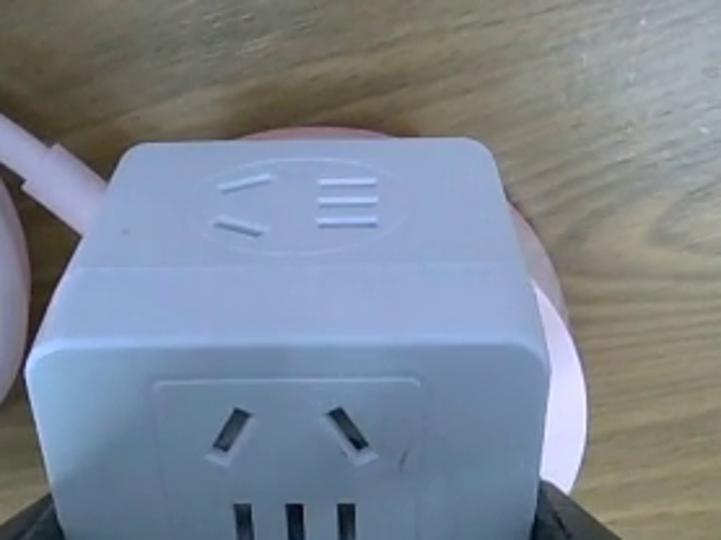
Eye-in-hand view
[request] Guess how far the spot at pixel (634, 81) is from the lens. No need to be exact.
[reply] About 8 in.
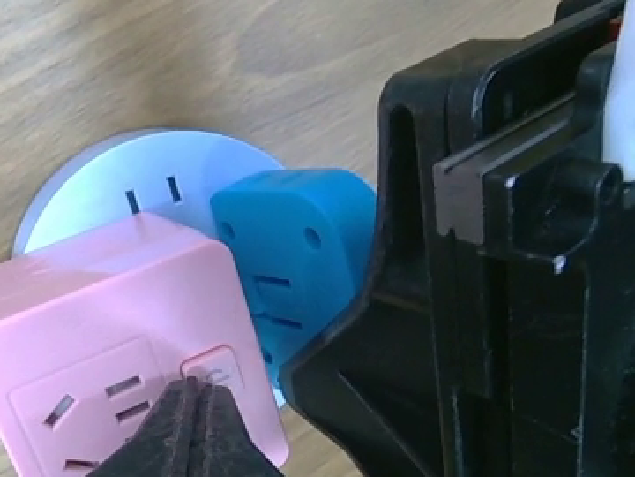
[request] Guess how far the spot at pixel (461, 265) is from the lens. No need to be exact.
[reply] About 4 in.
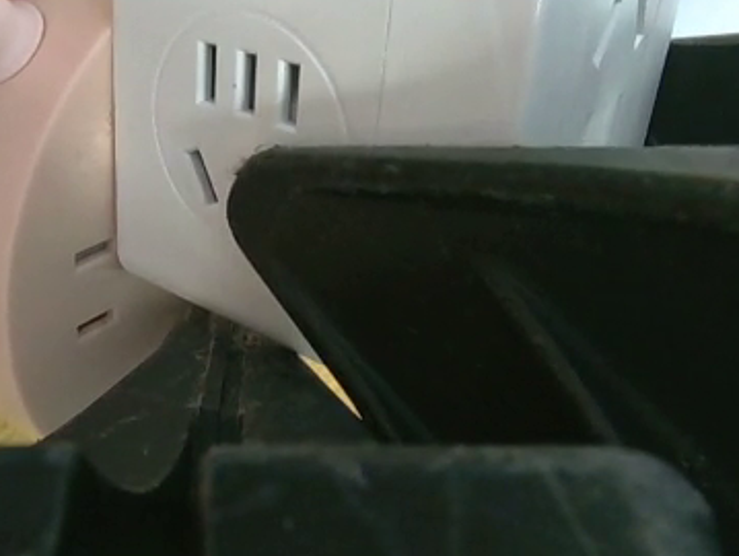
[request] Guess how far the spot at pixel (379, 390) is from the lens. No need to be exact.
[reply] About 3 in.
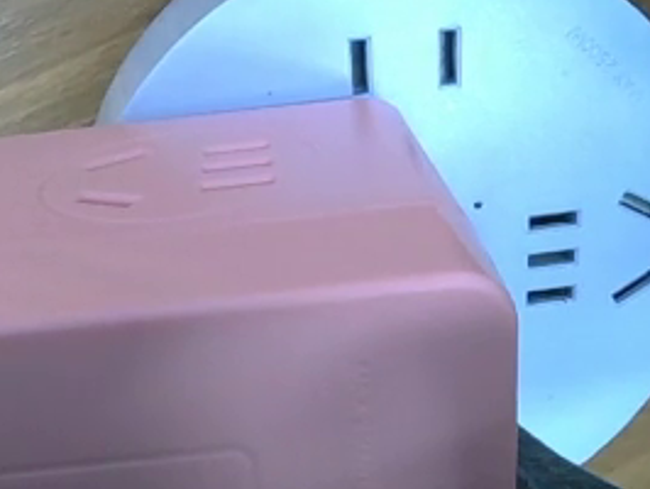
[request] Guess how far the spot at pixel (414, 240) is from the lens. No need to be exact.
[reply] About 4 in.
